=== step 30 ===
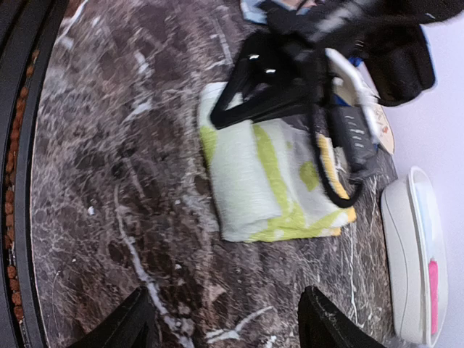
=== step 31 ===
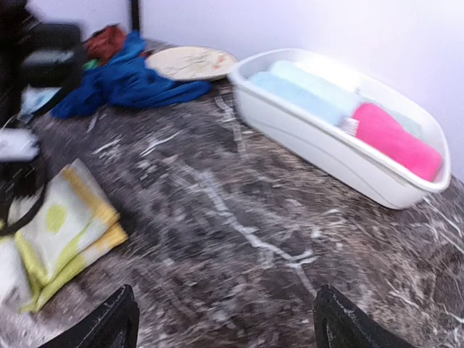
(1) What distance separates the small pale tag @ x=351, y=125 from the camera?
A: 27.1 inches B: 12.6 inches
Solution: B
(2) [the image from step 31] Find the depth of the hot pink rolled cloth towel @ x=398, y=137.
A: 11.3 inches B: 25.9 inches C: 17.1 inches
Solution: A
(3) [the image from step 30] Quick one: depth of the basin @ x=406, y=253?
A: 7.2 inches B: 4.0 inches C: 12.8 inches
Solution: C
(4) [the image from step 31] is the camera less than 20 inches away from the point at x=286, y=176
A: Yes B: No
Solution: A
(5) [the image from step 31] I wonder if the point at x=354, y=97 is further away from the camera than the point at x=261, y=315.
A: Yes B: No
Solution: A
